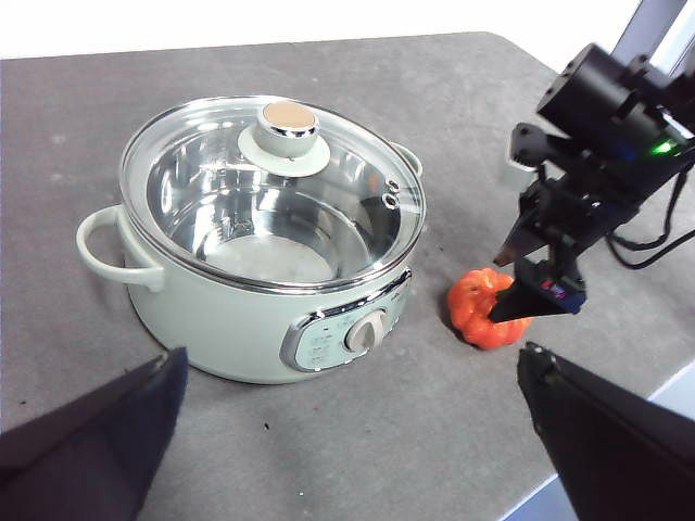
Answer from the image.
Question: Sweeping the gripper from the image's right edge toward its left edge, which object does it meet first, the orange pumpkin at (471, 299) or the lid at (264, 192)?
[1] the lid
[2] the orange pumpkin
Answer: 2

Question: Which side of the orange pumpkin at (471, 299) do I nudge, left or right, so it ends up farther from the middle of the image?
[1] left
[2] right
Answer: 1

Question: In a NumPy image array indexed as img[row, col] with row 0 at the top, is the row index of the knob at (365, 335) larger than that of the lid at (264, 192)?
[1] yes
[2] no
Answer: 1

